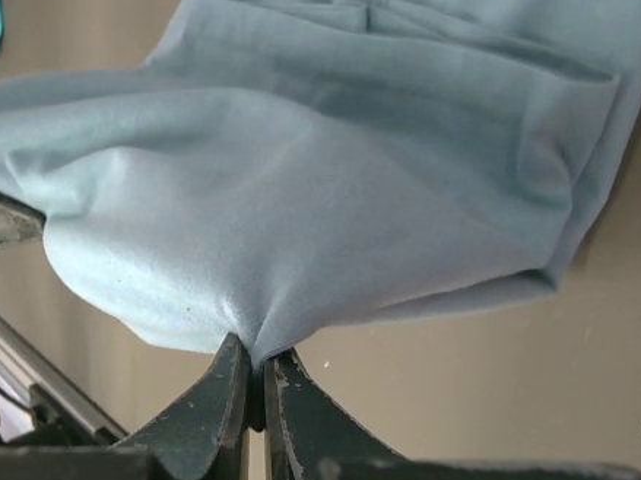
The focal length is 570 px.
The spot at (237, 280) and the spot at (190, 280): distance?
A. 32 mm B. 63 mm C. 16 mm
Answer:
C
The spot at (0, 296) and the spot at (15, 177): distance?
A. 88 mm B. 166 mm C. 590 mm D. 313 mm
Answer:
C
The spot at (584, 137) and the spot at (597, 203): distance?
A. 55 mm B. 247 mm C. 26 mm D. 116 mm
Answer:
C
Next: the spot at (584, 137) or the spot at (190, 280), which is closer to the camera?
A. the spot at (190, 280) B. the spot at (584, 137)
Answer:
A
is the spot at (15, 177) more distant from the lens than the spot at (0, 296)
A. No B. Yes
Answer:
A
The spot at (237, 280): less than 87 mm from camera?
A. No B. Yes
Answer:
A
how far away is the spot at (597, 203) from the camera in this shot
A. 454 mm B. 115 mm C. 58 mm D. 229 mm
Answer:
D
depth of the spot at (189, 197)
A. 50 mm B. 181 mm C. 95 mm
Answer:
B
